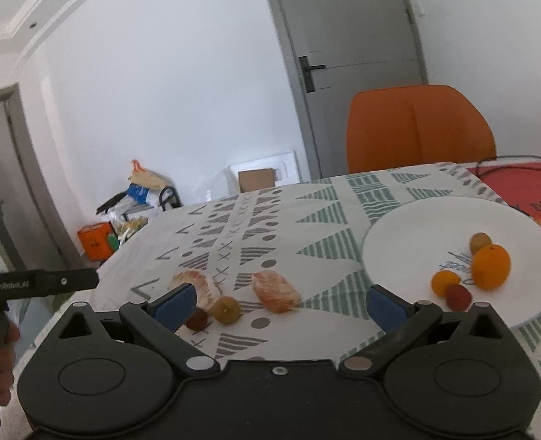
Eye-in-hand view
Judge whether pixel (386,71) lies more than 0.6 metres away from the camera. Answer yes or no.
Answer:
Yes.
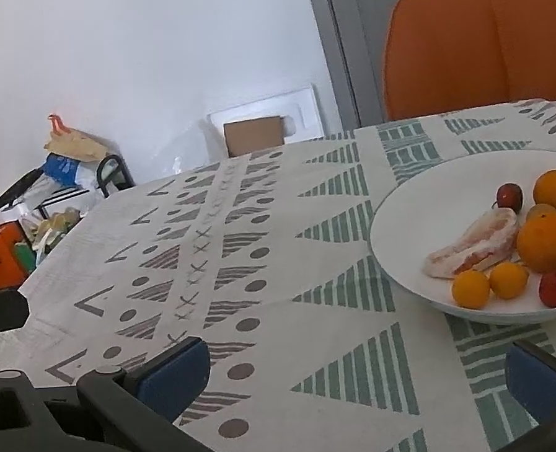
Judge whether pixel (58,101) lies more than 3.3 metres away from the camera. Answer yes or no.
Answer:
No.
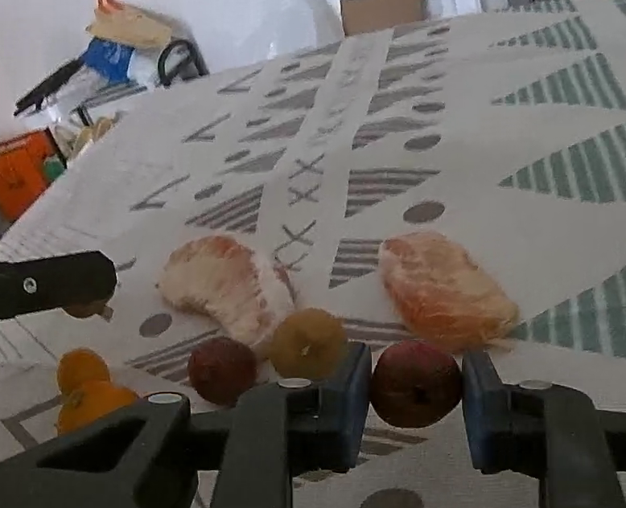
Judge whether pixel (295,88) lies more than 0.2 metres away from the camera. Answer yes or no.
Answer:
Yes.
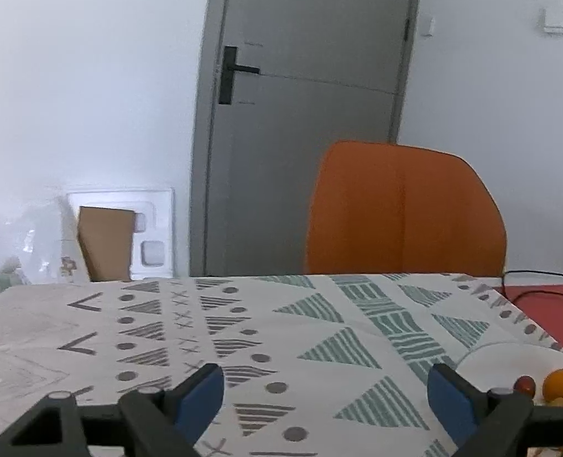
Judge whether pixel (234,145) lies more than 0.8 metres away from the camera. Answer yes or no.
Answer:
Yes.
